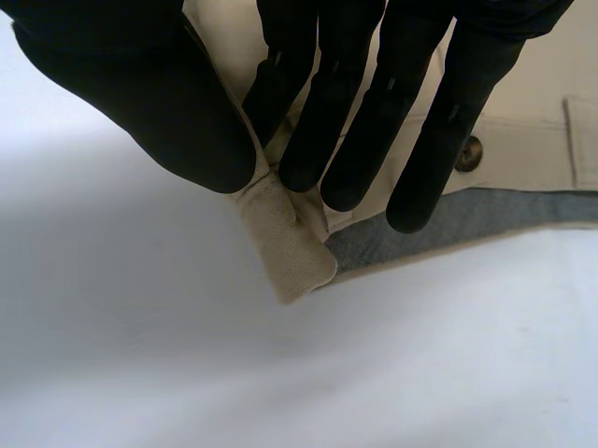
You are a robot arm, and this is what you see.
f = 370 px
### depth check: the spot at (254,100) beyond the spot at (262,278)? Reply YES or NO.
NO

### How far off is the spot at (511,96) from whoever took this picture? Tell me briefly.
Estimated at 19.9 cm.

### Please give distance of the spot at (359,297) from the spot at (511,96). Tell me briefly.
13.7 cm

### Has the spot at (359,297) got more than 40 cm of space between it and the camera? Reply YES or NO.
NO

### Is the spot at (252,35) set back farther from the camera than the spot at (414,284)? Reply YES or NO.
NO

### What's the distance between the spot at (254,100) and the spot at (400,160)? Tell me briefly.
8.3 cm

